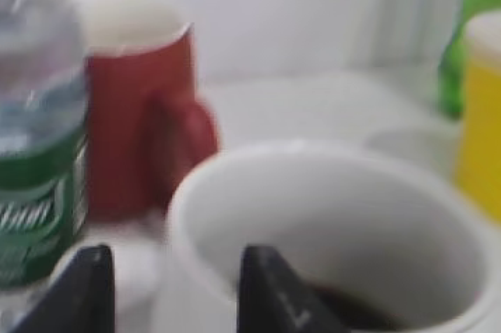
Compute the lateral displacement of the little dark coffee seen at 350,307 from the center of the fingertips. A rough figure will do.
=> Right 6 centimetres.
